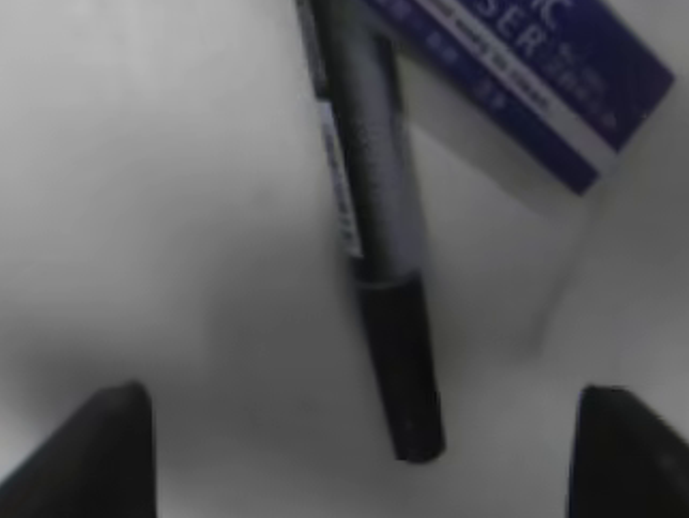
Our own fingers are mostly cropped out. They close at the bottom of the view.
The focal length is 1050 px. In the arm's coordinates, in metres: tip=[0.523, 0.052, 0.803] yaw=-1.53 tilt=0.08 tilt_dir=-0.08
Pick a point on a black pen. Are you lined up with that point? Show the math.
Black pen: at (345, 114)
Spot straight below the gripper: (357, 372)
Gap right in the image ~ -0.002 m
Gap up in the image ~ 0.039 m
Image right, in the arm's axes = (cos(yaw), sin(yaw)) = (cos(-1.53), sin(-1.53)) = (0.041, -0.999)
Image up, in the arm's axes = (-sin(yaw), cos(yaw)) = (0.999, 0.041)
Move = gap right * image right + gap up * image up = -0.002 * (0.041, -0.999) + 0.039 * (0.999, 0.041) = (0.039, 0.004) m
Target = tip + move = (0.523, 0.052) + (0.039, 0.004) = (0.562, 0.056) m
Length of the move = sqrt(0.039**2 + 0.004**2) = 0.039 m
Lined up (within 0.02 m)? 0.039 >= 0.02, so no
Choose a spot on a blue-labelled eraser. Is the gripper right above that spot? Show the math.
Blue-labelled eraser: at (514, 33)
Spot straight below the gripper: (357, 372)
Gap right in the image ~ 0.017 m
Gap up in the image ~ 0.050 m
Image right, in the arm's axes = (cos(yaw), sin(yaw)) = (cos(-1.53), sin(-1.53)) = (0.041, -0.999)
Image up, in the arm's axes = (-sin(yaw), cos(yaw)) = (0.999, 0.041)
Move = gap right * image right + gap up * image up = 0.017 * (0.041, -0.999) + 0.050 * (0.999, 0.041) = (0.051, -0.015) m
Target = tip + move = (0.523, 0.052) + (0.051, -0.015) = (0.574, 0.037) m
Length of the move = sqrt(0.051**2 + (-0.015)**2) = 0.053 m
Lined up (within 0.02 m)? 0.053 >= 0.02, so no
